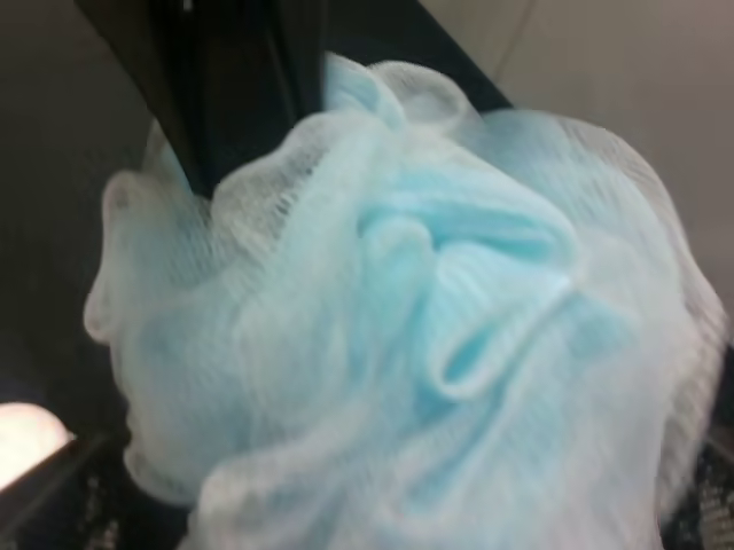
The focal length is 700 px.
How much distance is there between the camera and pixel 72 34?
56.9 cm

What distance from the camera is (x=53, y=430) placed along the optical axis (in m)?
0.251

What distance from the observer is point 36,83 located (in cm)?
53.3

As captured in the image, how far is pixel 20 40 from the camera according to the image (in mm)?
552

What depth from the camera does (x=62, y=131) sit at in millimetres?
514

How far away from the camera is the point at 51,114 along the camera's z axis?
0.520m

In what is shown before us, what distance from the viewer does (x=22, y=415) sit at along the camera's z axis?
0.250m

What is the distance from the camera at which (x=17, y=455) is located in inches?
9.51

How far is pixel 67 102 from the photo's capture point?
530 mm
